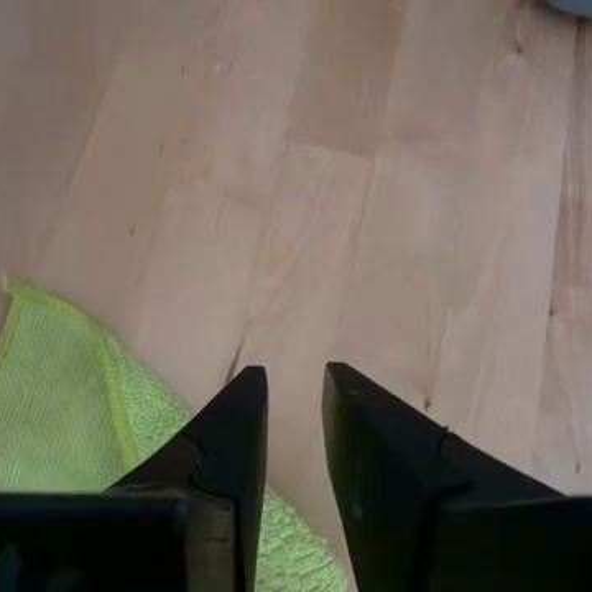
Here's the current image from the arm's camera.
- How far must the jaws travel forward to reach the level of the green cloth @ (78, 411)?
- ~9.9 cm.
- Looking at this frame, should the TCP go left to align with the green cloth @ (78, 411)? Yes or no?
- Yes.
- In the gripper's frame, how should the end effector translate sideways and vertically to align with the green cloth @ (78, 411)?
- Left by 7.7 cm and down by 6.6 cm.
